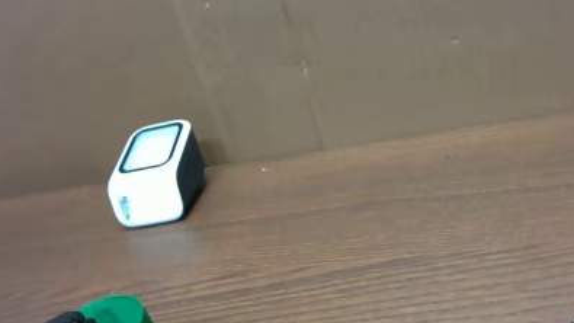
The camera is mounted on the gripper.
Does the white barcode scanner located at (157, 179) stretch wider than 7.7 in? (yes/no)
no
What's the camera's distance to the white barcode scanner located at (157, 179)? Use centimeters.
Estimated at 55.0 cm.
